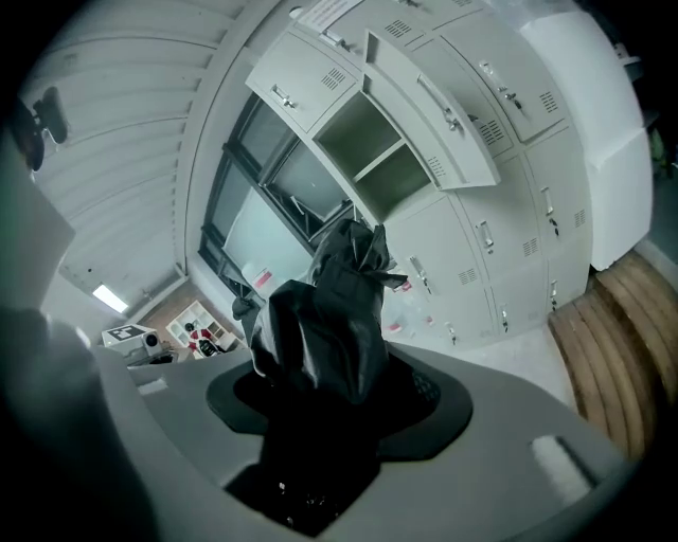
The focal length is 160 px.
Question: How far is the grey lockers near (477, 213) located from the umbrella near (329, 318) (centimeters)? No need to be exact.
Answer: 63

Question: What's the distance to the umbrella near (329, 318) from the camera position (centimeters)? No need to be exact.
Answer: 9

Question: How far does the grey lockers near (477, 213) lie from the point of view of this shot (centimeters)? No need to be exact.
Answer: 43

